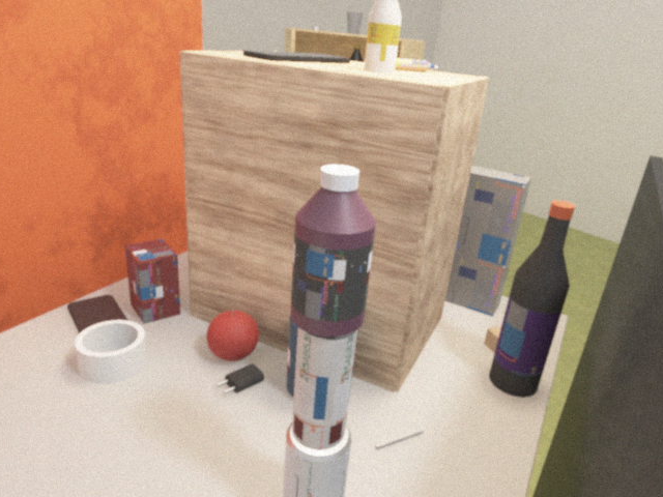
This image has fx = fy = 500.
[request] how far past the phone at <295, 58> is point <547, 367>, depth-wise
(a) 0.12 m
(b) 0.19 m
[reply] (a) 0.12 m
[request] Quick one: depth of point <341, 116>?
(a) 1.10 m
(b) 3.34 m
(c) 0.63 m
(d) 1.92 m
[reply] (c) 0.63 m
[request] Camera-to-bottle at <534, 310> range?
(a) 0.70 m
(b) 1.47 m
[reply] (a) 0.70 m
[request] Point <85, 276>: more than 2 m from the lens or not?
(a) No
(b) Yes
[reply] (a) No
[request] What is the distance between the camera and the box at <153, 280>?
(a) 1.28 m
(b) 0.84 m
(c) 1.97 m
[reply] (b) 0.84 m
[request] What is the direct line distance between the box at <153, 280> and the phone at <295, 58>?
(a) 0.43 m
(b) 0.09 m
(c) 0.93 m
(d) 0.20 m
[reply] (a) 0.43 m
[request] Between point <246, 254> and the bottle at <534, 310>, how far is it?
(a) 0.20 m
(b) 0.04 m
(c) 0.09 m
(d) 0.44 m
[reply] (d) 0.44 m
